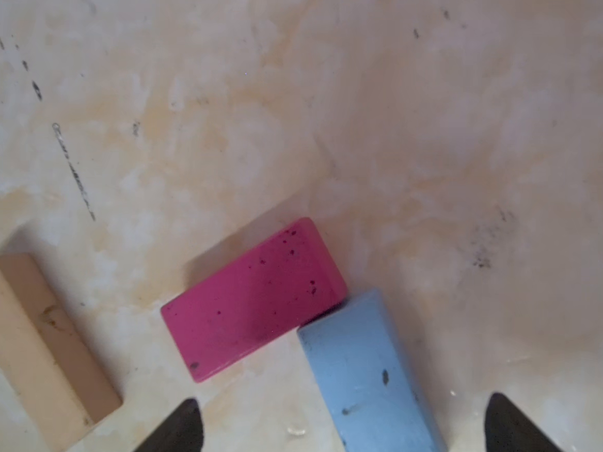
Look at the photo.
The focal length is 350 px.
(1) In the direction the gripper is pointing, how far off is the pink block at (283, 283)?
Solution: 32 mm
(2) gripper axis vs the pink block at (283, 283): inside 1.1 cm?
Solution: nope
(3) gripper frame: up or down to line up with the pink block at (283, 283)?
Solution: up
